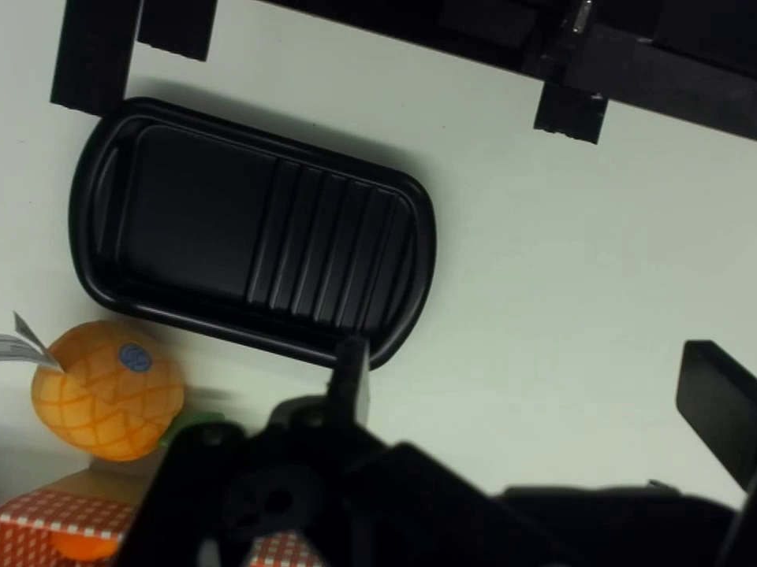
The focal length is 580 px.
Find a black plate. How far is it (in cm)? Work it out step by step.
Location: (255, 239)
Edge pixels: (73, 187), (427, 290)
Size in the image = √((427 - 73)² + (290 - 187)²) = 369 px
Actual size ≈ 25.6 cm
Depth = focal length · actual size / size in the image = 580 · 25.6 / 369 = 40.2 cm
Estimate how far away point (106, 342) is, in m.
0.393
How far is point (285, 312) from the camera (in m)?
0.445
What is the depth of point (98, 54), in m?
0.412
